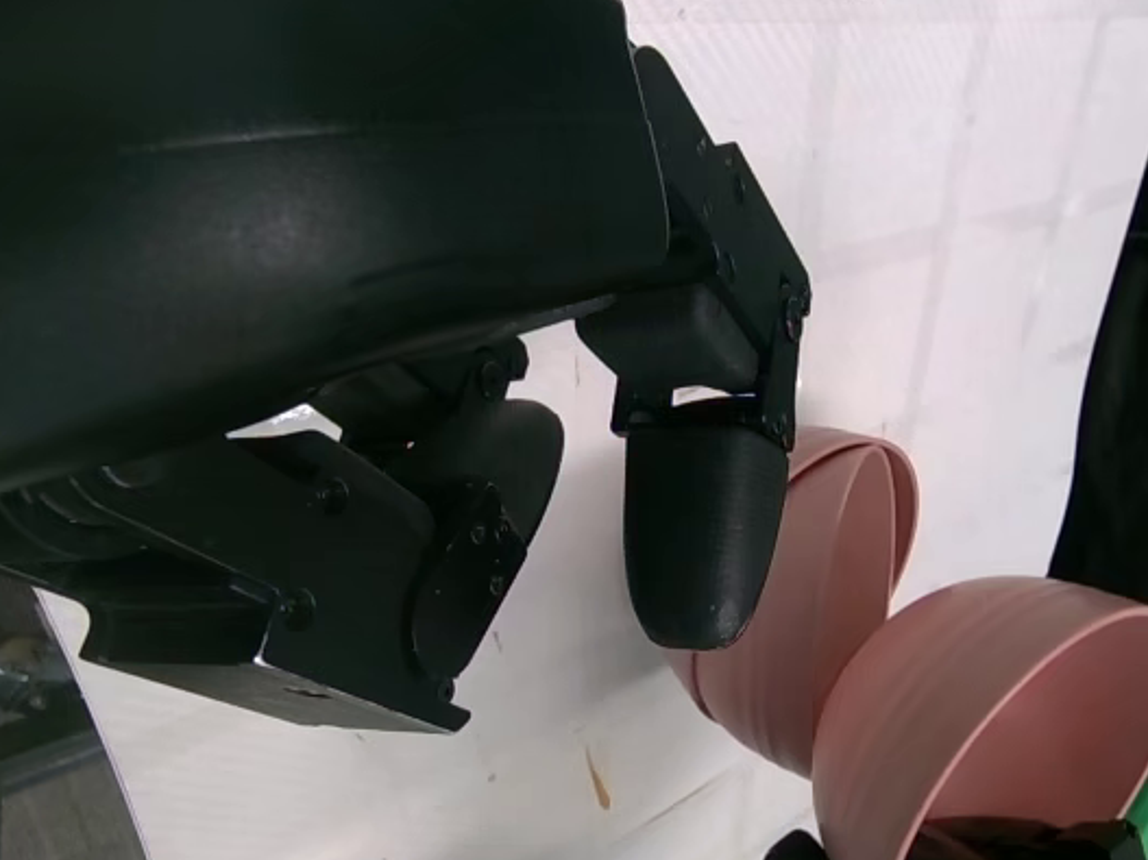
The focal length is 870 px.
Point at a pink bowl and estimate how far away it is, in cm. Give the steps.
Location: (835, 493)
Edge pixels: (731, 733), (875, 440)
Span in the image = sqrt((875 - 731)**2 + (733 - 440)**2) = 326 px
Physical span ~ 11.7 cm
Depth = focal length * physical span / span in the image = 870 * 11.7 / 326 = 31.2 cm
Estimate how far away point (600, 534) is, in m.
0.320
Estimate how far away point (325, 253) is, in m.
0.063
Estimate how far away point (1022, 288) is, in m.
0.441
